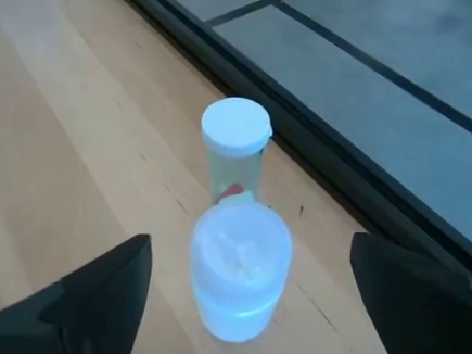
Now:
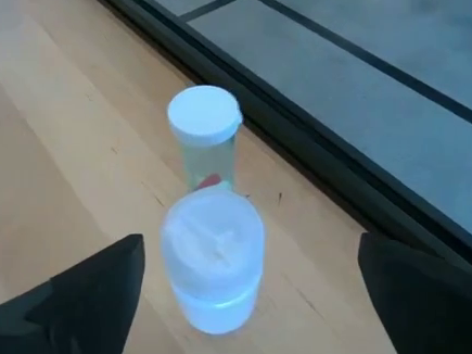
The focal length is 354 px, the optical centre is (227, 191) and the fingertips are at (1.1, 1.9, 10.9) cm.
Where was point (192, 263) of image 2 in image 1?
[219, 273]
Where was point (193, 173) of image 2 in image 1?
[218, 181]
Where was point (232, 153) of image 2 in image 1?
[260, 165]
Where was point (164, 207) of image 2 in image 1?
[189, 215]
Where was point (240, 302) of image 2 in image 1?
[260, 313]
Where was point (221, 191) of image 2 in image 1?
[251, 203]
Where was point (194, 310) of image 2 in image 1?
[215, 317]
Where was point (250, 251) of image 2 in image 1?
[275, 264]
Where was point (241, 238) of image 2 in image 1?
[267, 251]
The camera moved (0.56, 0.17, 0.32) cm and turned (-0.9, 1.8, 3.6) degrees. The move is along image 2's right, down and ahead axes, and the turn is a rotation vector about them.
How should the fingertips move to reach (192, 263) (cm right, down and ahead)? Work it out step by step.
Match in image 1: (219, 273)
Lens distortion: small
Without the rotation = (219, 273) rotated by (0.9, -1.8, -3.6) degrees = (213, 268)
Parallax in x = 213 − 192 = 21 px
Pixels from centre = 213 − 227 = -14 px
Depth = (focal length × move right − pixels from centre × move ahead) ÷ parallax = (354 × 0.56 − (-14) × 0.32) ÷ 21 = (198.24 − (-4.48)) ÷ 21 = 202.72 ÷ 21 = 9.7 cm
Right of the camera = (x − centre x) × depth ÷ focal length = (192 − 227) × 9.7 ÷ 354 = -1.0 cm
Down from the camera = (y − centre y) × depth ÷ focal length = (263 − 191) × 9.7 ÷ 354 = 2.0 cm
Offset = (right, down, depth) − fingertips = (-1.0, 2.0, 9.7) − (1.1, 1.9, 10.9) = (-2.1, 0.1, -1.2) cm
If I closed now, would that point be between the fingertips? yes
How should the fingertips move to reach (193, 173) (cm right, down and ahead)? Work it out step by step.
Match in image 1: (218, 181)
Lens distortion: small
Without the rotation = (218, 181) rotated by (0.9, -1.8, -3.6) degrees = (206, 176)
Parallax in x = 206 − 193 = 13 px
Pixels from centre = 206 − 227 = -21 px
Depth = (focal length × move right − pixels from centre × move ahead) ÷ parallax = (354 × 0.56 − (-21) × 0.32) ÷ 13 = (198.24 − (-6.72)) ÷ 13 = 204.96 ÷ 13 = 15.8 cm
Right of the camera = (x − centre x) × depth ÷ focal length = (193 − 227) × 15.8 ÷ 354 = -1.5 cm
Down from the camera = (y − centre y) × depth ÷ focal length = (173 − 191) × 15.8 ÷ 354 = -0.8 cm
Offset = (right, down, depth) − fingertips = (-1.5, -0.8, 15.8) − (1.1, 1.9, 10.9) = (-2.6, -2.7, 4.9) cm
If I closed now, would that point be between the fingertips? no
